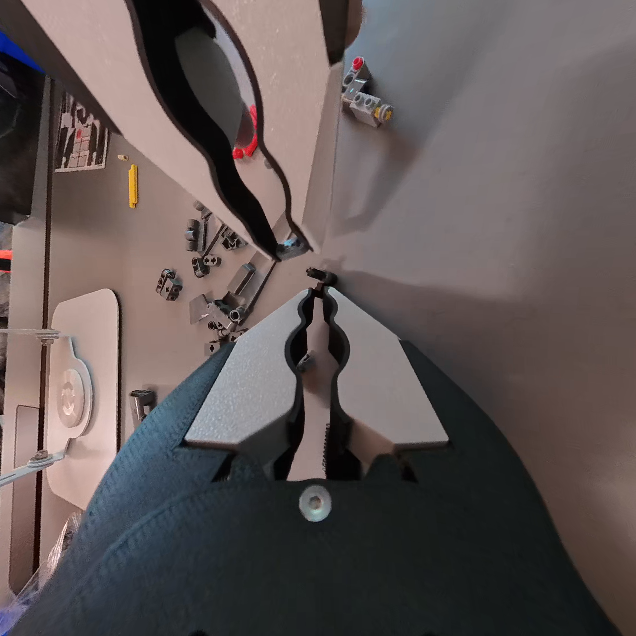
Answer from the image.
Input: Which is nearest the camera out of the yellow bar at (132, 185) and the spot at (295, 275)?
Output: The spot at (295, 275).
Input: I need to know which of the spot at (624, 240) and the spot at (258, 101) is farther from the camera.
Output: The spot at (624, 240).
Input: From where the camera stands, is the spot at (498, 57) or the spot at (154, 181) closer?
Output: The spot at (498, 57).
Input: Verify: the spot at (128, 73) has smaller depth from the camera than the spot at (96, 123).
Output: Yes.
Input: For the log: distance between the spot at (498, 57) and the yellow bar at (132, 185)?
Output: 29.9cm.
